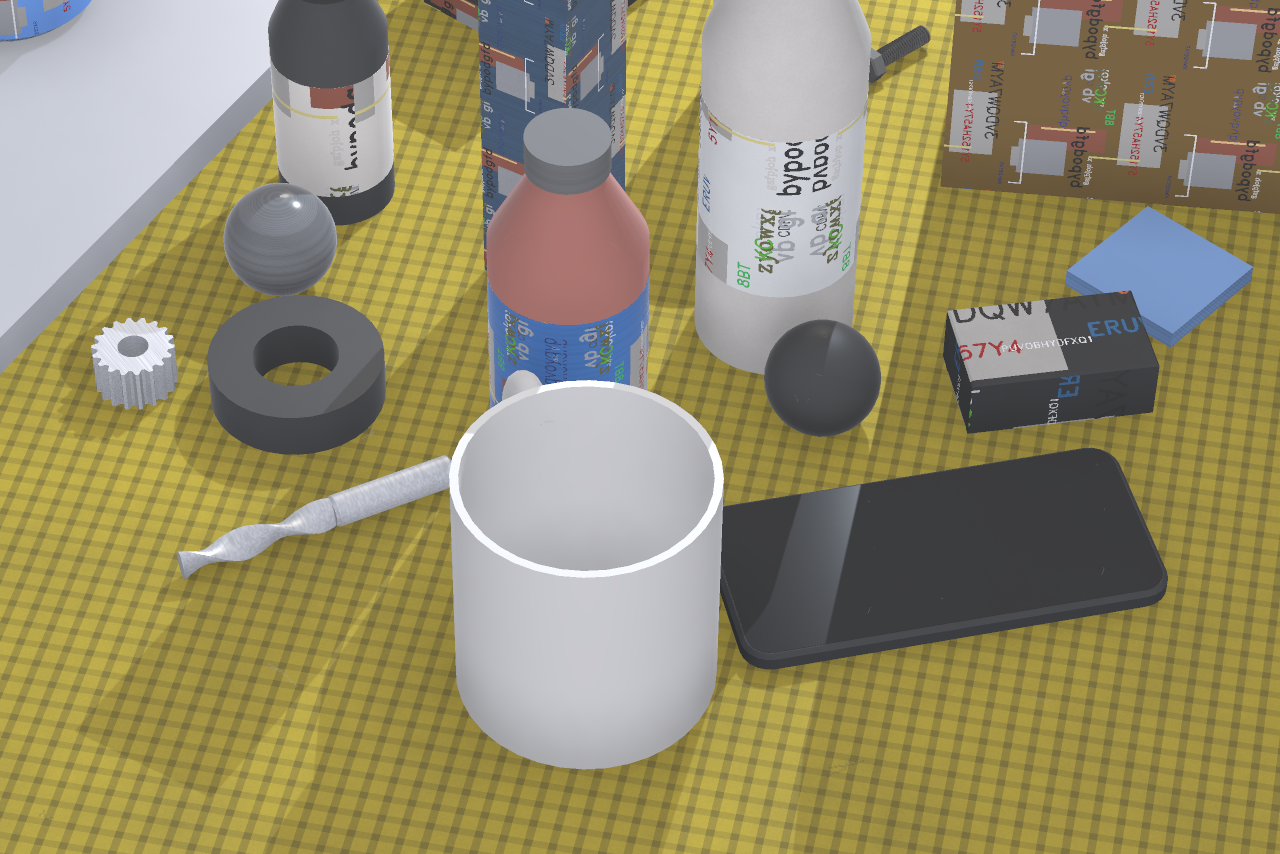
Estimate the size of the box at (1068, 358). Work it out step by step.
Actual span ≈ 7.6 cm
Edges: (948, 373), (1152, 349)
Span in the image = √((1152 - 948)² + (373 - 349)²) = 205 px
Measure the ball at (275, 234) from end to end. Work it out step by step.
Actual span ≈ 4.2 cm
Edges: (240, 199), (320, 279)
Span in the image = √((320 - 240)² + (279 - 199)²) = 113 px
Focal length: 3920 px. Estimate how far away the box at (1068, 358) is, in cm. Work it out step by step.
Depth = focal length × actual span / span in the image = 3920 × 7.6 / 205 = 145.3 cm
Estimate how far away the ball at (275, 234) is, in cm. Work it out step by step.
Depth = focal length × actual span / span in the image = 3920 × 4.2 / 113 = 145.7 cm
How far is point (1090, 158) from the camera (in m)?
1.522
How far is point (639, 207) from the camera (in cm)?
153.1
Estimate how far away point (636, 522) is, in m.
1.366
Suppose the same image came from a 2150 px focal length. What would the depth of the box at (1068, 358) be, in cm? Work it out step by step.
Depth = focal length × actual span / span in the image = 2150 × 7.6 / 205 = 79.7 cm
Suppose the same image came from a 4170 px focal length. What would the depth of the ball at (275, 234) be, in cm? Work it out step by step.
Depth = focal length × actual span / span in the image = 4170 × 4.2 / 113 = 155.0 cm
